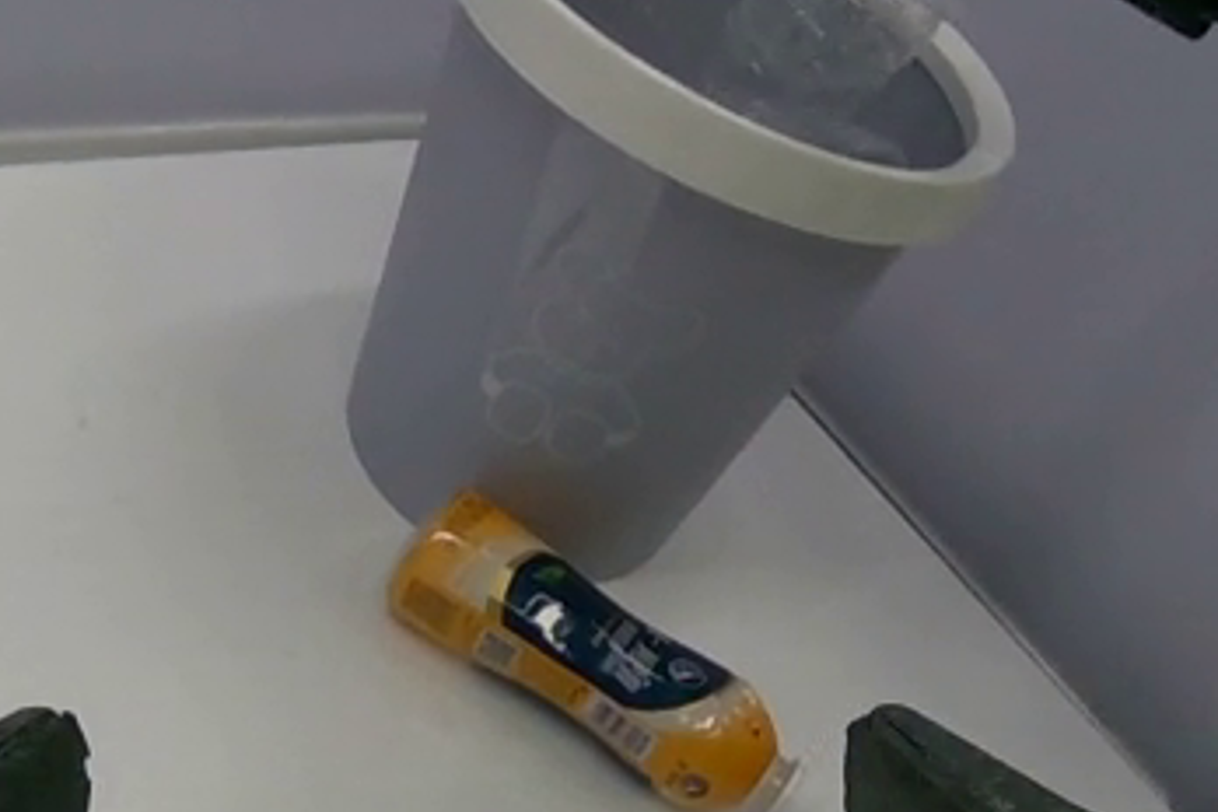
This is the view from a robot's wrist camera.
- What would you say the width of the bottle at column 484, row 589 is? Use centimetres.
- It measures about 5.3 centimetres.
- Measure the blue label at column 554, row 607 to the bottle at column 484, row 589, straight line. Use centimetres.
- roughly 3.2 centimetres
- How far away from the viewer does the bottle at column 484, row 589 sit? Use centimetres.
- Roughly 60.3 centimetres.
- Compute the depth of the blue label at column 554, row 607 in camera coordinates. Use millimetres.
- I'd say 605 millimetres.
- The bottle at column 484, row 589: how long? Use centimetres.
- around 19.9 centimetres
